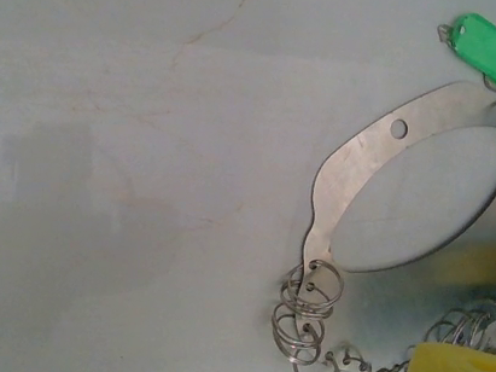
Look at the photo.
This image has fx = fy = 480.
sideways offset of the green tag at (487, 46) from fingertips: 14 cm right
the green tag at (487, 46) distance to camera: 22 cm
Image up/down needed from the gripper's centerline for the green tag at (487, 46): Up
